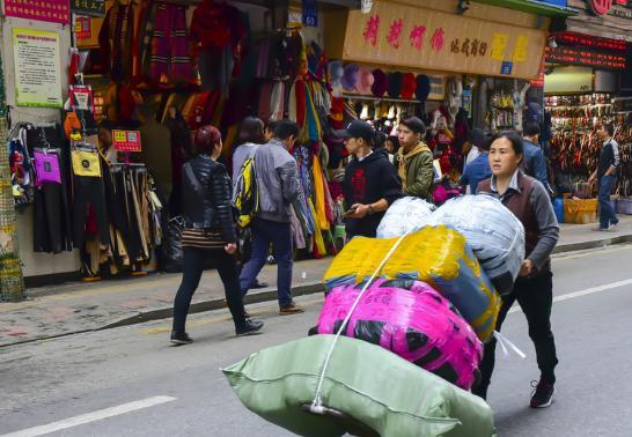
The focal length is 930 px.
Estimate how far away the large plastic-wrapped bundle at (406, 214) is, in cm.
449.2
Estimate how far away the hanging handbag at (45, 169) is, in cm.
973.4
